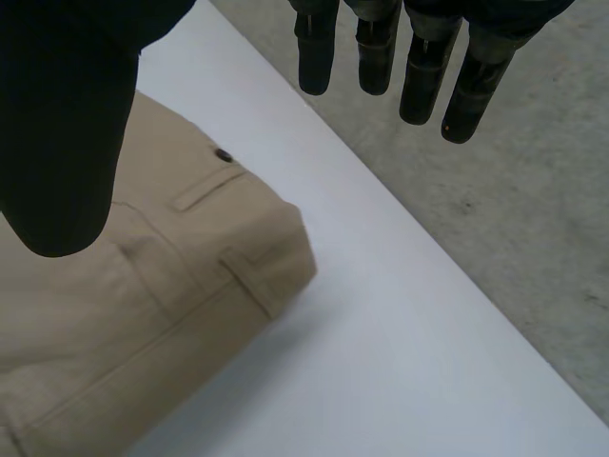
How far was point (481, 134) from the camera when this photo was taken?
0.55 metres

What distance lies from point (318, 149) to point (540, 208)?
1.085 ft

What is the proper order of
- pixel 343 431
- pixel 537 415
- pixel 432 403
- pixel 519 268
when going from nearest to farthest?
pixel 343 431 → pixel 432 403 → pixel 537 415 → pixel 519 268

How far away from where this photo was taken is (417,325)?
0.42 metres

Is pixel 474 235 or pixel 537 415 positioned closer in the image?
pixel 537 415

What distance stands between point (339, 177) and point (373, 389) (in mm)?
330

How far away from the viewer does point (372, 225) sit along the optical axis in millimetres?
525

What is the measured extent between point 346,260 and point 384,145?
0.29 meters

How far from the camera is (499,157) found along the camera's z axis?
53.9 cm

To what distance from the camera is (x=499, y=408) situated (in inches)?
15.96

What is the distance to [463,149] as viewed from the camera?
22.23 inches

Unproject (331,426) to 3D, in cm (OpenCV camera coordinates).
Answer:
(2.2, 14.7, 27.3)

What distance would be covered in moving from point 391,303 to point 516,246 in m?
0.26

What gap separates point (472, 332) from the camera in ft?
1.58

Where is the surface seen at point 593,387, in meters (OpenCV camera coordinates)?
(0.412, 0.228, 0.524)

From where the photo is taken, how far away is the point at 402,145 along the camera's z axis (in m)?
0.62

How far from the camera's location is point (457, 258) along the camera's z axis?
0.60 metres

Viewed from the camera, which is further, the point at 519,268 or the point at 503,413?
the point at 519,268

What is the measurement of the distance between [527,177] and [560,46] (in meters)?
0.17

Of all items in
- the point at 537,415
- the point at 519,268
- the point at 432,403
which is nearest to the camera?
the point at 432,403

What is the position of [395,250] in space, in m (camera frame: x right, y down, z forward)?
(0.128, 0.035, 0.510)

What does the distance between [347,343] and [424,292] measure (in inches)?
7.21

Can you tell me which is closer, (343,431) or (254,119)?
(343,431)
